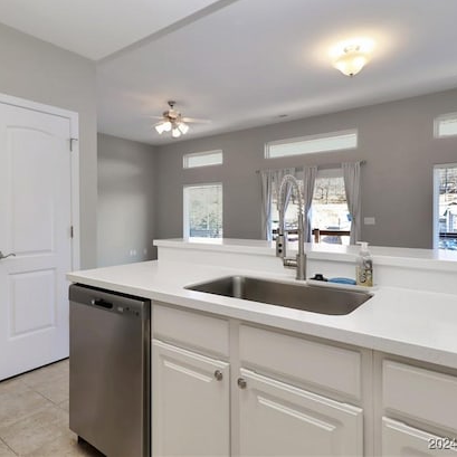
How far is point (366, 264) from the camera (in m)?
1.358
